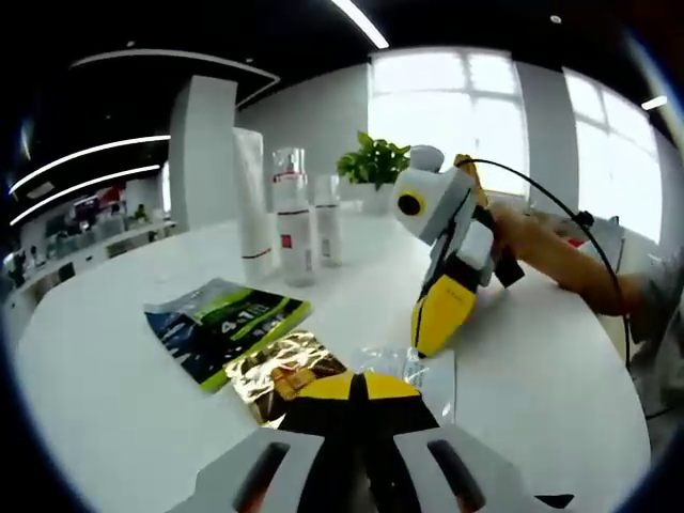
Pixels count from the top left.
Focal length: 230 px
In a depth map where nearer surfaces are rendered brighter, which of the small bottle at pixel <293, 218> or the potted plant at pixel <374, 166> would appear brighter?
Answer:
the small bottle
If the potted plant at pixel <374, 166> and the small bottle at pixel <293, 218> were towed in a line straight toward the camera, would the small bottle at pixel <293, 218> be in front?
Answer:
yes
